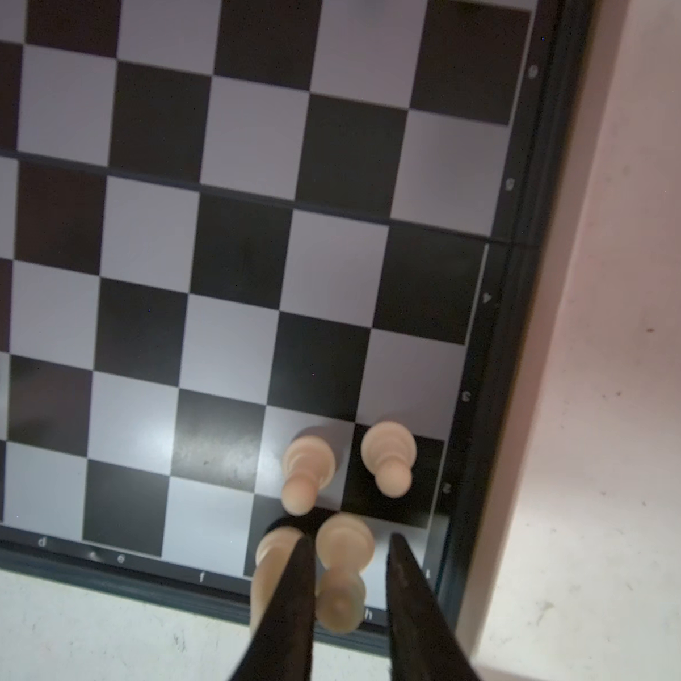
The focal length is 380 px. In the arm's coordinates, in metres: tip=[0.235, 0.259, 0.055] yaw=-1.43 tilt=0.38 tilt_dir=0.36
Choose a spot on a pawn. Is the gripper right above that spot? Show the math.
Pawn: at (386, 441)
Where the gripper would land: (348, 511)
Error right in the image ≈ 0.011 m
Error up in the image ≈ 0.022 m
Image right, in the arm's axes = (cos(yaw), sin(yaw)) = (cos(-1.43), sin(-1.43)) = (0.140, -0.990)
Image up, in the arm's axes = (-sin(yaw), cos(yaw)) = (0.990, 0.140)
Move = error right · image right + error up · image up = 0.011 · (0.140, -0.990) + 0.022 · (0.990, 0.140) = (0.023, -0.008) m
New position = tip + move = (0.235, 0.259) + (0.023, -0.008) = (0.258, 0.251) m
Distance to move = √(0.023² + (-0.008)²) = 0.024 m
Lined up (within 0.02 m)? 0.024 ≥ 0.02, so no
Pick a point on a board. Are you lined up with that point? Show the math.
Board: at (190, 206)
Where the gripper would land: (348, 511)
Error right in the image ≈ -0.046 m
Error up in the image ≈ 0.084 m
Image right, in the arm's axes = (cos(yaw), sin(yaw)) = (cos(-1.43), sin(-1.43)) = (0.140, -0.990)
Image up, in the arm's axes = (-sin(yaw), cos(yaw)) = (0.990, 0.140)
Move = error right · image right + error up · image up = -0.046 · (0.140, -0.990) + 0.084 · (0.990, 0.140) = (0.077, 0.057) m
New position = tip + move = (0.235, 0.259) + (0.077, 0.057) = (0.312, 0.316) m
Distance to move = √(0.077² + 0.057²) = 0.096 m
Lined up (within 0.02 m)? 0.096 ≥ 0.02, so no
